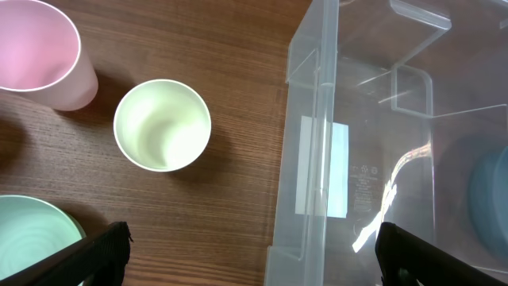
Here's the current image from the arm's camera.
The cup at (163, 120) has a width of 7.6 cm.
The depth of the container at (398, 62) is 37.1 cm.
